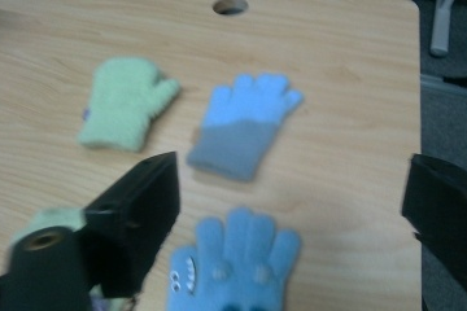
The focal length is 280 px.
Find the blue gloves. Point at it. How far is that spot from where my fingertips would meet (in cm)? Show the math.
Where the fingertips would meet: at (285, 171), depth: about 11.2 cm
Blue gloves: at (239, 266), depth: about 19.2 cm
Ahead = object depth - fingertip depth = 19.2 - 11.2 = 8.0 cm
Right of the fingertips: about -2.5 cm
Down from the fingertips: about 6.9 cm
Straight-line distance = sqrt(ahead^2 + right^2 + down^2) = sqrt(8.0^2 + (-2.5)^2 + 6.9^2) = 10.9 cm
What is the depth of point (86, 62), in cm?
32.8
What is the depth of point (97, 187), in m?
0.24
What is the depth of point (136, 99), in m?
0.27
